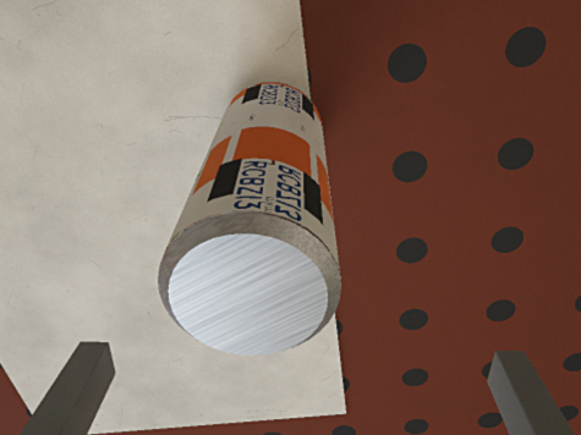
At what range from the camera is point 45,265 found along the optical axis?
0.977 ft

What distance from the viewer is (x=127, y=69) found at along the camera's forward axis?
230mm

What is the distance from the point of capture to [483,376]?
13.83 inches

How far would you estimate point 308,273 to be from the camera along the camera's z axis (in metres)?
0.127

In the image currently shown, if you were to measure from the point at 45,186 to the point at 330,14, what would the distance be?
0.186 m

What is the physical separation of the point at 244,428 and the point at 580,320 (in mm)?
267

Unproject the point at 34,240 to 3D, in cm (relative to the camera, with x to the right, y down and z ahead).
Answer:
(-15.7, 1.3, 28.7)

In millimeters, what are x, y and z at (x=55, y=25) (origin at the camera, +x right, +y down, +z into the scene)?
(-114, -93, 219)

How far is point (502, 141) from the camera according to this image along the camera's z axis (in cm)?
25.0

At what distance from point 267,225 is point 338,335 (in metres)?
0.228

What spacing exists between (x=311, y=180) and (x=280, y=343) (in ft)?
0.173

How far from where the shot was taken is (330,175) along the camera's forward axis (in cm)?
26.3

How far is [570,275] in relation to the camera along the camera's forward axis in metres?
0.299

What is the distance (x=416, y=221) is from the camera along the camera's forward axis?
0.279m
